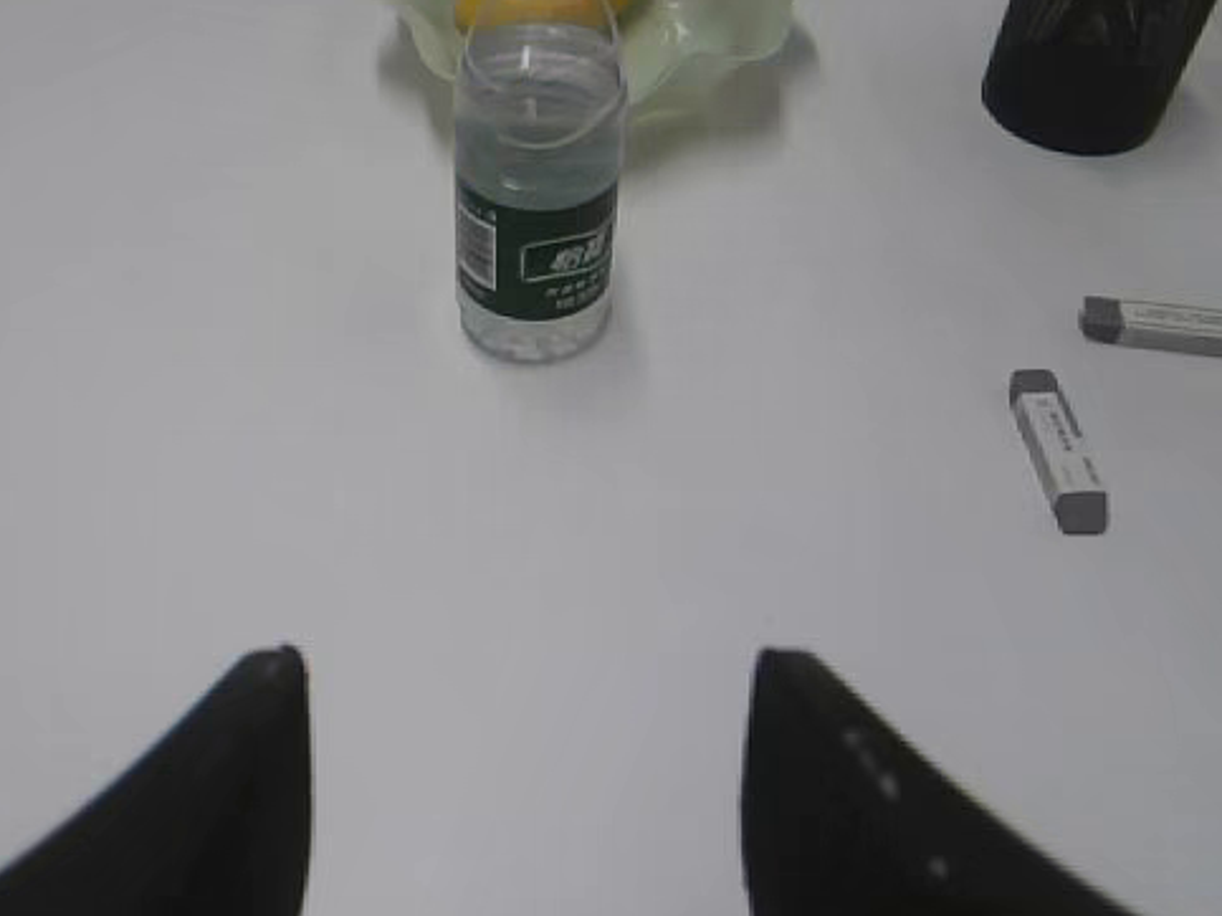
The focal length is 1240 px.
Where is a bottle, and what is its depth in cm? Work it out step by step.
Location: (537, 77)
Endpoints: (456, 116), (623, 116)
Size in pixels = 623 - 456 = 167 px
True size ≈ 5.5 cm
Distance = focal length · true size / size in pixels = 1240 · 5.5 / 167 = 40.8 cm
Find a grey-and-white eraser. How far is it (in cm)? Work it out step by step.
Location: (1048, 426)
Endpoints: (1026, 370), (1091, 532)
Size in pixels = √((1091 - 1026)² + (532 - 370)²) = 175 px
True size ≈ 6.5 cm
Distance = focal length · true size / size in pixels = 1240 · 6.5 / 175 = 46.1 cm
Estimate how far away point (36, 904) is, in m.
0.076
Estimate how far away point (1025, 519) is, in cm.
42.7
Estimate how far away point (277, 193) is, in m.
0.543
